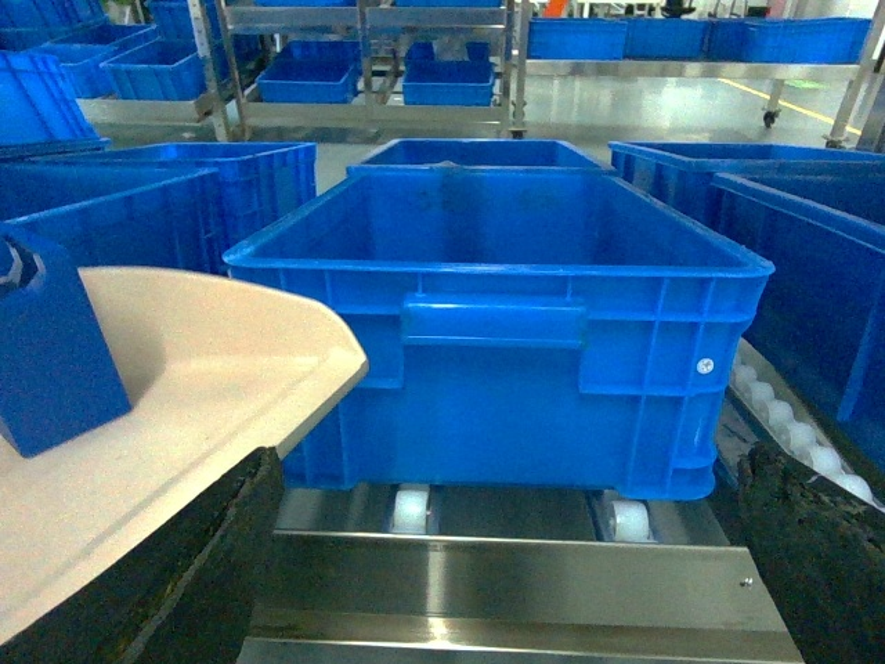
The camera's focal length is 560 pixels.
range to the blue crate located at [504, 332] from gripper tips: 8 inches
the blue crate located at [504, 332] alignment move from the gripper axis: right by 1 inch and down by 3 inches
